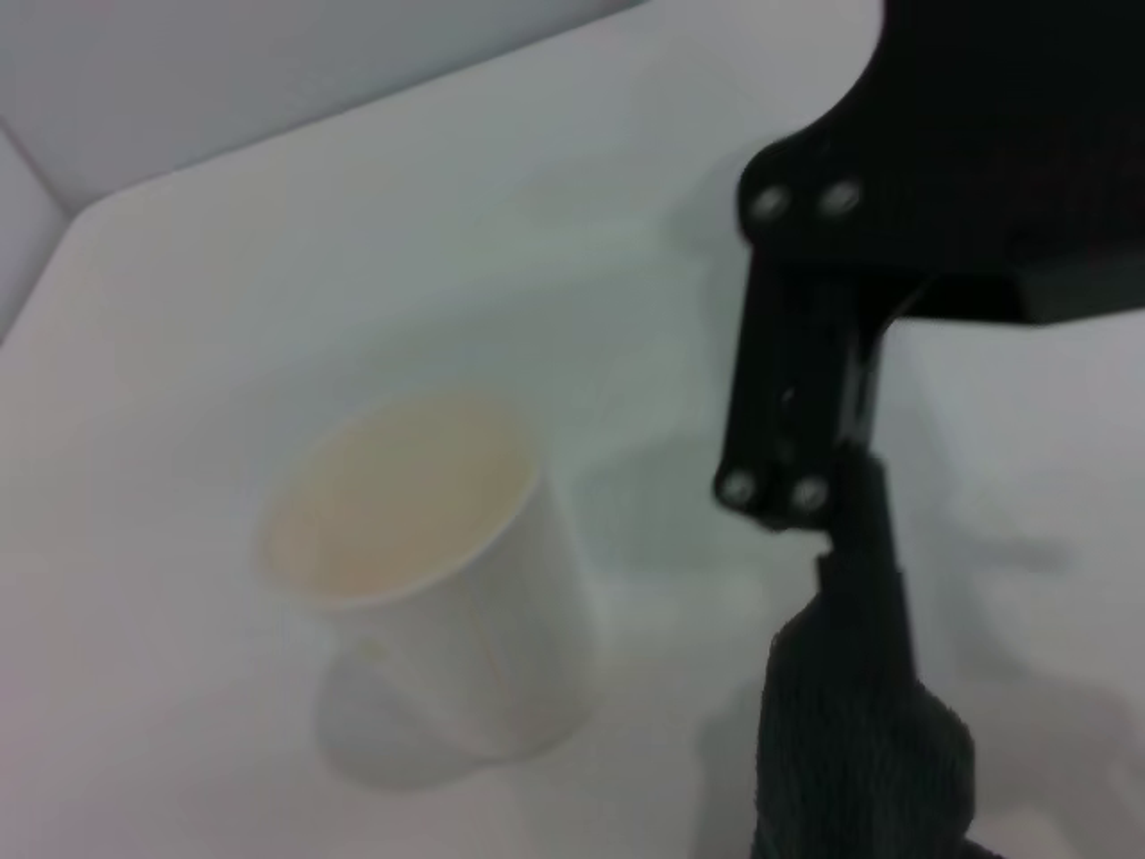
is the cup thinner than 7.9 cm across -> yes
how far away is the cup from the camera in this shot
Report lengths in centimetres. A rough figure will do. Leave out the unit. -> 28
